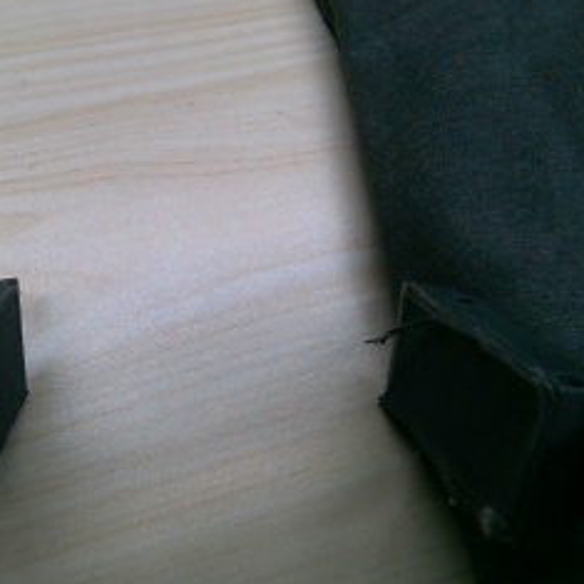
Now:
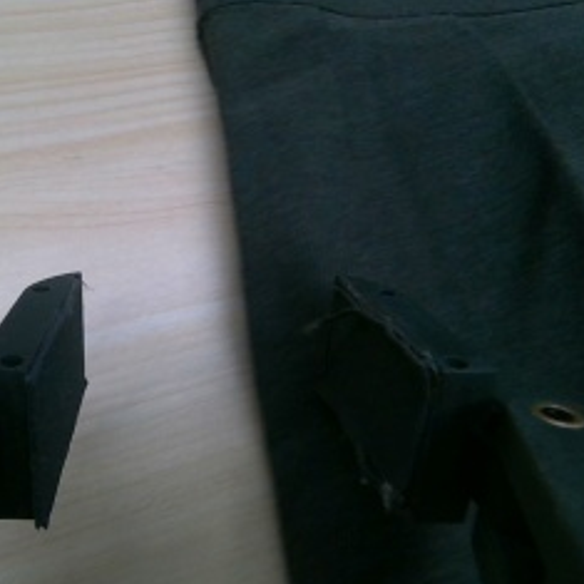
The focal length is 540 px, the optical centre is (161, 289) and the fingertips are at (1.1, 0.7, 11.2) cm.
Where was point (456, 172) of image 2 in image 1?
out of view
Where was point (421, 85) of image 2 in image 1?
[573, 10]
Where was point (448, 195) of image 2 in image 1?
out of view
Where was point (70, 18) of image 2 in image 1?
out of view
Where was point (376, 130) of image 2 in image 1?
[522, 60]
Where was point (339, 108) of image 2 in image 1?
[480, 35]
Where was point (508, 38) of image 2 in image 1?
out of view
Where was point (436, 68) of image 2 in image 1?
out of view
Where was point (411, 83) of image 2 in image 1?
[561, 8]
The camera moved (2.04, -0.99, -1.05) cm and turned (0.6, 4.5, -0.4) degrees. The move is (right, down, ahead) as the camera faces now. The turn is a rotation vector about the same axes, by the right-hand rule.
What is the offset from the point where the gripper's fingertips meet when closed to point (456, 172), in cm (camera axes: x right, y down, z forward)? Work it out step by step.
Match in image 1: out of view, so can't triangulate
Estimated depth ≈ 14.7 cm
Right of the camera = (x − centre x) × depth ÷ focal length = (456 − 161) × 14.7 ÷ 540 = 8.0 cm
Down from the camera = (y − centre y) × depth ÷ focal length = (172 − 289) × 14.7 ÷ 540 = -3.2 cm
Offset = (right, down, depth) − fingertips = (8.0, -3.2, 14.7) − (1.1, 0.7, 11.2) = (6.9, -3.9, 3.5) cm
Between the fingers? no
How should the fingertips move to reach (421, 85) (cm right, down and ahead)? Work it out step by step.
Match in image 1: (573, 10)
Lens distortion: small
Without the rotation = (573, 10) rotated by (-0.6, -4.5, 0.4) degrees = (509, 34)
Disparity in x = 509 − 421 = 88 px
Pixels from centre = 509 − 161 = 348 px
Depth = (focal length × move right − pixels from centre × move ahead) ÷ disparity = (540 × 2.04 − 348 × (-1.05)) ÷ 88 = (1101.6 − (-365.4)) ÷ 88 = 1467 ÷ 88 = 16.7 cm
Right of the camera = (x − centre x) × depth ÷ focal length = (421 − 161) × 16.7 ÷ 540 = 8.0 cm
Down from the camera = (y − centre y) × depth ÷ focal length = (85 − 289) × 16.7 ÷ 540 = -6.3 cm
Offset = (right, down, depth) − fingertips = (8.0, -6.3, 16.7) − (1.1, 0.7, 11.2) = (6.9, -7.0, 5.5) cm
Between the fingers? no
